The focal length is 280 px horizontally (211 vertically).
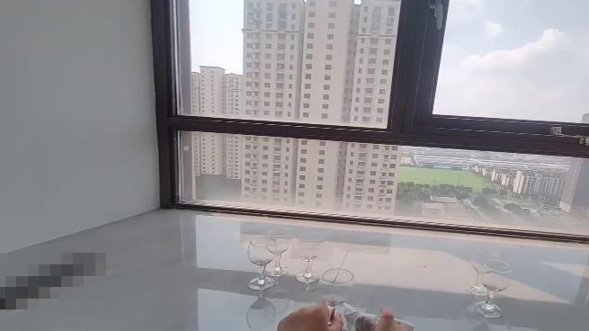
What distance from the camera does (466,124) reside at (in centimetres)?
104.0

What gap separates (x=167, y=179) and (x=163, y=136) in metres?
0.229

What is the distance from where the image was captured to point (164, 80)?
1184mm

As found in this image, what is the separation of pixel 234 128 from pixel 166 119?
334 mm

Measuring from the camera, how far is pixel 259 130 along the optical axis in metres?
1.450

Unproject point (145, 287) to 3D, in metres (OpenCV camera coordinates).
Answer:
(-0.303, 0.349, 0.715)

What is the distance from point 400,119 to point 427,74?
0.219m

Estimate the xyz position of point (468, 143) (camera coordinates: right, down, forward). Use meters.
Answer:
(0.727, -0.131, 1.046)

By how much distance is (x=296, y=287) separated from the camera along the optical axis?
0.697m

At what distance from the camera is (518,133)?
3.208 feet

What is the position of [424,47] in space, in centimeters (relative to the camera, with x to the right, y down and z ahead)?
(40.9, -51.2, 83.5)

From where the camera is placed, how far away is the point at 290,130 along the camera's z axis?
1.349m

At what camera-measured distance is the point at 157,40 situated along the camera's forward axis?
114.5cm

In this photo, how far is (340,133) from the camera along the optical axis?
1.221 meters

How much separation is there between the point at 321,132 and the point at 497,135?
77.4 cm

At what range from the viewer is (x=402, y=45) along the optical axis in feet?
2.798
